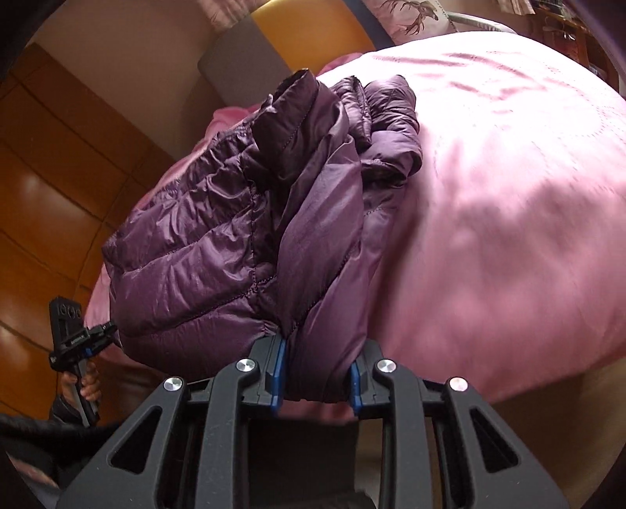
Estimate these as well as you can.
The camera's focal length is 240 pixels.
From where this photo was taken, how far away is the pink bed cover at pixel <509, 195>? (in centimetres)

13.2 cm

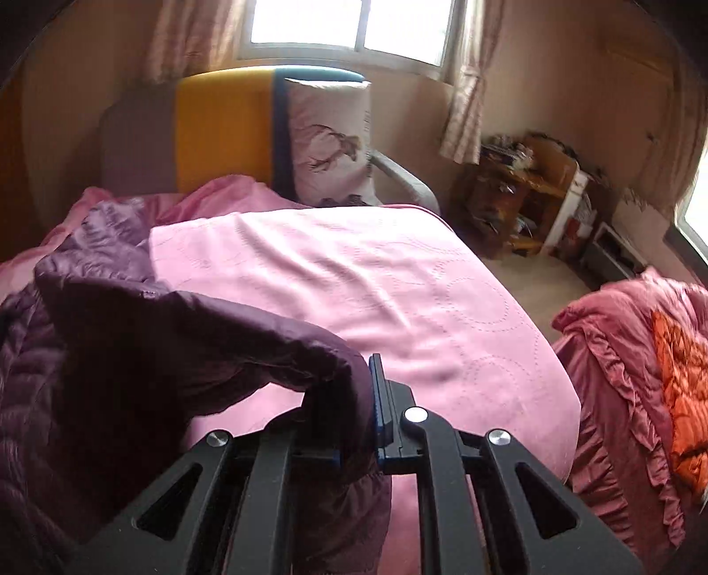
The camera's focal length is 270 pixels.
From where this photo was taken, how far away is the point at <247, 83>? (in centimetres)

74.8 cm

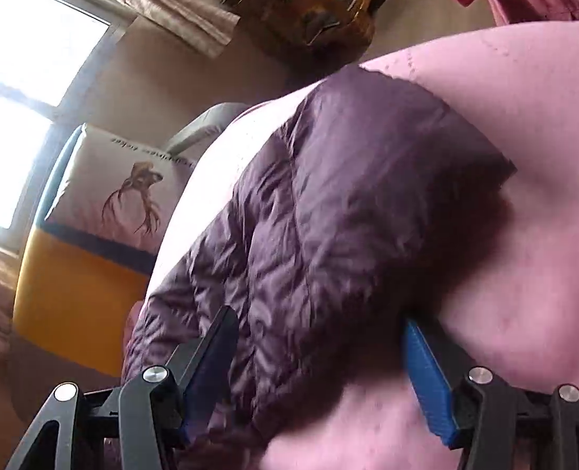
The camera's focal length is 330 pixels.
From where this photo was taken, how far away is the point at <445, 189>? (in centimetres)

10.5 cm

